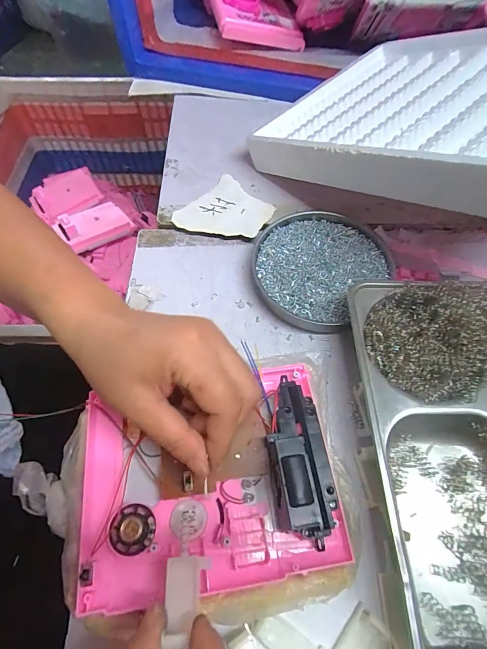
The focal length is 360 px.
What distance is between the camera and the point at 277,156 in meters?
0.385

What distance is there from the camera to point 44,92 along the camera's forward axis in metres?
1.001

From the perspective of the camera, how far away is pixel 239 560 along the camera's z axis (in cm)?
22.3

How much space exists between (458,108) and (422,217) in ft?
0.347

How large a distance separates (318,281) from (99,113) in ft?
3.378

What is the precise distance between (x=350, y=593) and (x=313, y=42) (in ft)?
2.307

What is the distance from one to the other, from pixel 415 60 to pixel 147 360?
473mm

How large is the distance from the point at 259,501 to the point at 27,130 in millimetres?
1335

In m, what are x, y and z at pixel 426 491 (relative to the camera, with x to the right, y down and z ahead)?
(0.137, 0.125, 0.266)

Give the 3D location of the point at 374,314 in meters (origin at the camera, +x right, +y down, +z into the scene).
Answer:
(0.111, -0.008, 0.302)

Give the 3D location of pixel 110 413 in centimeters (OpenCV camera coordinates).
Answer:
(-9.6, 6.4, 25.6)

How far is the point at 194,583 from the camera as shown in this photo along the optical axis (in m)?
0.193

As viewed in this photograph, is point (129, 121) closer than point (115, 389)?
No

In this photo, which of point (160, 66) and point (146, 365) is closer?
point (146, 365)

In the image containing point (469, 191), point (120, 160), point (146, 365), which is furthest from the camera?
point (120, 160)

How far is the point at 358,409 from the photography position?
11.86 inches

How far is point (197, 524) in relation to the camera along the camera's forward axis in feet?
0.757

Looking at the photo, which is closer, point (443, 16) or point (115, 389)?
point (115, 389)

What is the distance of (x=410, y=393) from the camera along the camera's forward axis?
269 mm

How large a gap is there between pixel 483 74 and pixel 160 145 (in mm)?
1006

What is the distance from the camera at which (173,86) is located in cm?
53.4

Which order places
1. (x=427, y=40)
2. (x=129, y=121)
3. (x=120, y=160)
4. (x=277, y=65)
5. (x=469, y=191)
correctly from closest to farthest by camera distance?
1. (x=469, y=191)
2. (x=427, y=40)
3. (x=277, y=65)
4. (x=129, y=121)
5. (x=120, y=160)

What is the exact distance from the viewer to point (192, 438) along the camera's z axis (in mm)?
206
